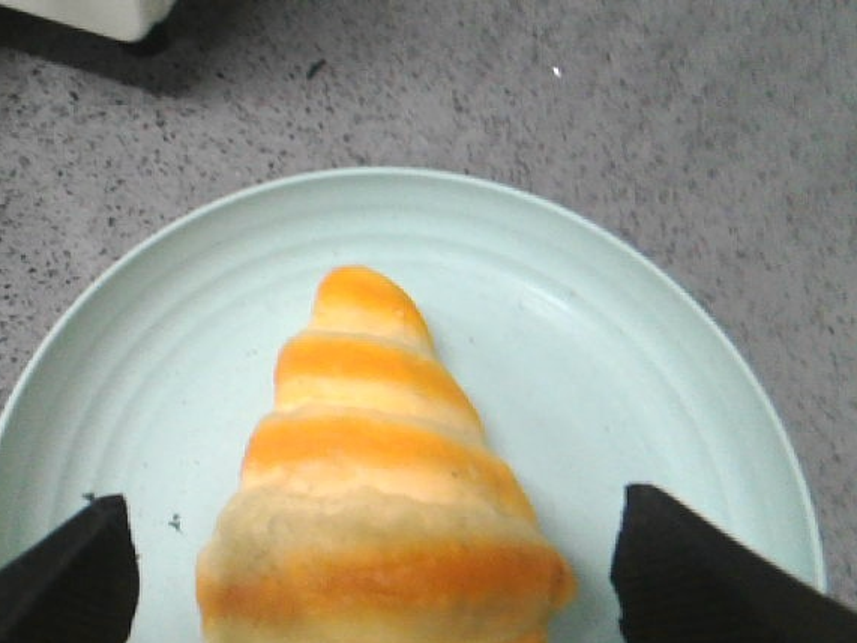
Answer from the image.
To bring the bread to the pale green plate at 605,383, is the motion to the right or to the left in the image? right
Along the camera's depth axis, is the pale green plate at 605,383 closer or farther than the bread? farther
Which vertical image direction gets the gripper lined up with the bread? down
